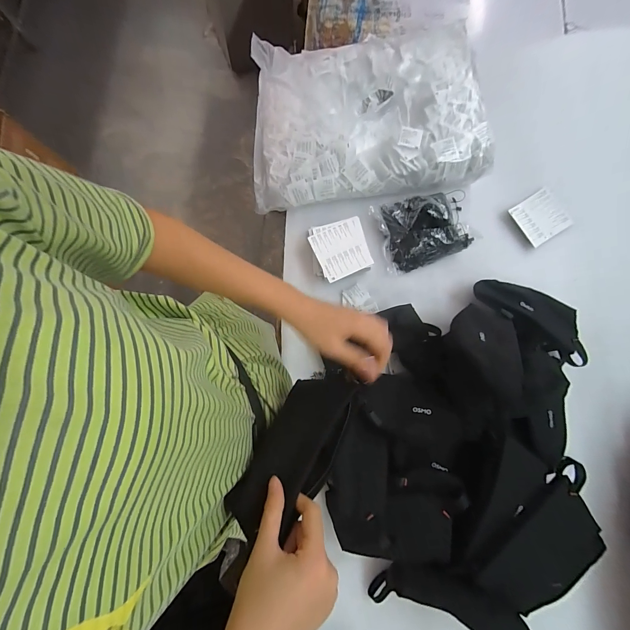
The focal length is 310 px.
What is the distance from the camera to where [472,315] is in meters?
0.519

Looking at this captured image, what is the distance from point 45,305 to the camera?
0.554ft

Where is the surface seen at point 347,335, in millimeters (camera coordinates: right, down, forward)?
(37, 22, 349)

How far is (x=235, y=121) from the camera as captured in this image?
1662mm

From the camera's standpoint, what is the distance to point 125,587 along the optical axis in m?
0.192

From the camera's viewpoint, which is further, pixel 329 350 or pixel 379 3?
pixel 379 3

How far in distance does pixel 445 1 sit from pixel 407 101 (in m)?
0.402

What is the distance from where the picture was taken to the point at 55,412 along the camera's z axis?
6.11 inches

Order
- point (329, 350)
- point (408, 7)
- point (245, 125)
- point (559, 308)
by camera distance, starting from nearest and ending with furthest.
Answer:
1. point (329, 350)
2. point (559, 308)
3. point (408, 7)
4. point (245, 125)

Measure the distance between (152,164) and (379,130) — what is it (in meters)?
1.611

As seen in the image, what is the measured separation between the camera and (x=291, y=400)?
1.282ft

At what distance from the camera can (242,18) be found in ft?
4.901

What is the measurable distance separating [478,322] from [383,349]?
0.240 metres

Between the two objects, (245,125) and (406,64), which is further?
(245,125)

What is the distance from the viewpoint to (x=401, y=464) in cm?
49.9

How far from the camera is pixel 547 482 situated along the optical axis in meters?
0.454

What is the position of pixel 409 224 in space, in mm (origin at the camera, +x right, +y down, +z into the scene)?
(174, -167, 575)

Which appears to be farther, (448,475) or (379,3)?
(379,3)

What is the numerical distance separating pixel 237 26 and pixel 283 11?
23.6 cm

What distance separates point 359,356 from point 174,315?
8.35 inches

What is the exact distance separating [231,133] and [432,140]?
141.7 cm

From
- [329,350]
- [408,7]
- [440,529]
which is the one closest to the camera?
[329,350]

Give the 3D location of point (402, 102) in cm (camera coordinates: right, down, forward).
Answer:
(16.5, -40.0, 58.8)
